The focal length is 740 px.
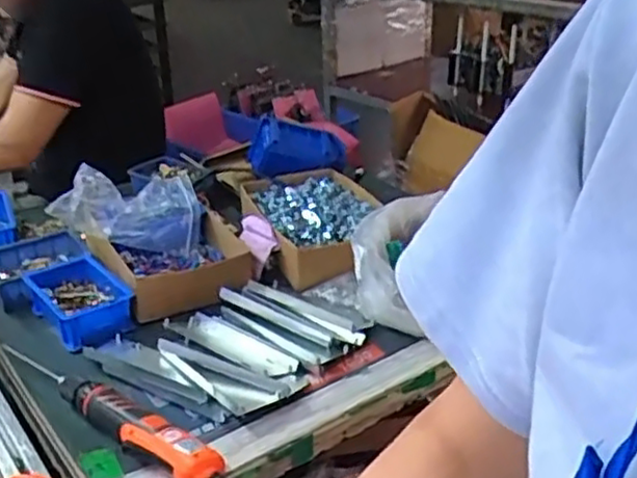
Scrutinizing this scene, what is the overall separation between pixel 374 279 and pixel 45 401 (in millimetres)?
417

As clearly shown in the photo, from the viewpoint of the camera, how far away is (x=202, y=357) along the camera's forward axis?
0.865m

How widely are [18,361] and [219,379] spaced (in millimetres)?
257

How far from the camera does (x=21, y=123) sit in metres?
1.375

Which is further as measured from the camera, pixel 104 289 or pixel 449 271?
pixel 104 289

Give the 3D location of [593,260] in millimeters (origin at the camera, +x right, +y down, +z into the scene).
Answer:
(84, 7, 226)

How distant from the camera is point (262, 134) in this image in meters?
1.238

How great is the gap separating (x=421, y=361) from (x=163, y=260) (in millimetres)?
420

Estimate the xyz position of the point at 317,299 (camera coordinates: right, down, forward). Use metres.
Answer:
(-0.001, 0.084, 1.019)

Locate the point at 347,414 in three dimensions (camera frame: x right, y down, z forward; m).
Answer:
(0.033, 0.198, 0.831)

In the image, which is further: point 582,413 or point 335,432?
point 335,432

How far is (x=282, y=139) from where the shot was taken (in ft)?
4.105

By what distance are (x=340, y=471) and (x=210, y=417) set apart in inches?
11.72

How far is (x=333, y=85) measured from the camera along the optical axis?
2852 mm

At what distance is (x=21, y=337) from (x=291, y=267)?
36.7 cm

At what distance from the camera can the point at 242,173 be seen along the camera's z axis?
1.321m

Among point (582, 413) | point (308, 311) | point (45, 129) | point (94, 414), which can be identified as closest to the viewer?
point (582, 413)

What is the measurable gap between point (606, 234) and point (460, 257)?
0.115 metres

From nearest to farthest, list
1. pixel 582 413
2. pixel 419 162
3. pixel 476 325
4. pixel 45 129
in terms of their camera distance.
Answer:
pixel 582 413 → pixel 476 325 → pixel 45 129 → pixel 419 162

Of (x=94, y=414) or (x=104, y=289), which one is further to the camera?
(x=104, y=289)

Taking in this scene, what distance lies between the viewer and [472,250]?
0.330 metres

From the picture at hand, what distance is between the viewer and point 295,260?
1047mm

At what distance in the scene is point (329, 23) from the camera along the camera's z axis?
2631 mm
